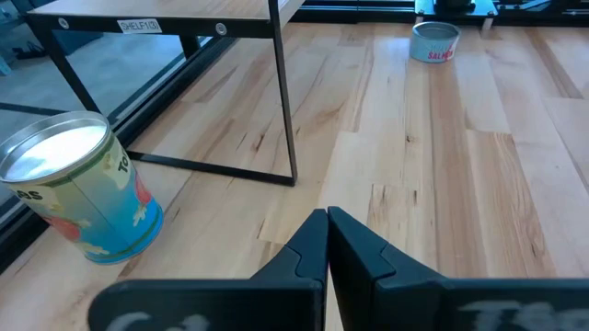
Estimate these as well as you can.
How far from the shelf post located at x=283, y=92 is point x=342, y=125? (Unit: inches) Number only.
5.3
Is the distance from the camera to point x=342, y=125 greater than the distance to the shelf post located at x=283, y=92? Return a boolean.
true
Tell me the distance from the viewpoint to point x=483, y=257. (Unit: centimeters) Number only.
21.5
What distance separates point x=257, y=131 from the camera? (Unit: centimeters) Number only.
33.8
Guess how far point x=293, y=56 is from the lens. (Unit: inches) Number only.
18.2
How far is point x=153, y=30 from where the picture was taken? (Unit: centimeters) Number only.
19.8
